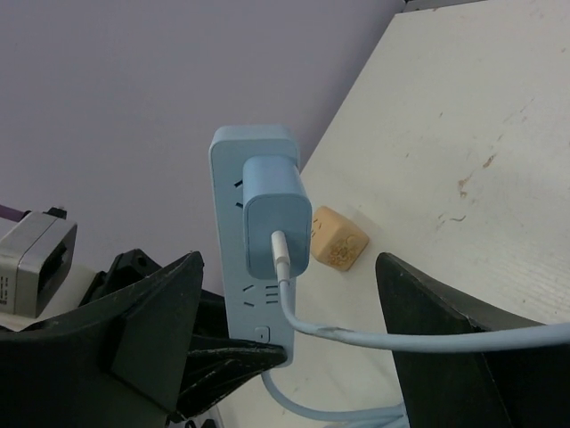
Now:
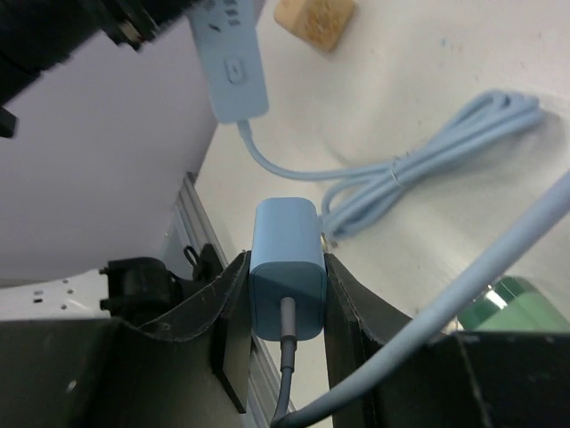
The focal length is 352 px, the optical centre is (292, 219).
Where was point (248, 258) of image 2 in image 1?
moved
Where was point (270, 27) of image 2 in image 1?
hidden
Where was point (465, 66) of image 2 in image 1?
hidden
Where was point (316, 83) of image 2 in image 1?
[332, 294]
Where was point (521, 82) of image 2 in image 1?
hidden
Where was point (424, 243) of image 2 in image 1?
out of view
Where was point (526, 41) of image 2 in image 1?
hidden
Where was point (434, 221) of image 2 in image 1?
out of view
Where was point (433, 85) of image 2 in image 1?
hidden
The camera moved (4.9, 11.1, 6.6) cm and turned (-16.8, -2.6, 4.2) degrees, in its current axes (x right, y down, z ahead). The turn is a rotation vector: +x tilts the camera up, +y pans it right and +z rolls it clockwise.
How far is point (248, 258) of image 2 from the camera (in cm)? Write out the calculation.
In image 1: it moved, so can't triangulate
Estimated depth ≈ 13.5 cm
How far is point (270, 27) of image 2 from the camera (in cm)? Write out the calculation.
In image 1: hidden, so can't triangulate
Estimated depth ≈ 50.5 cm
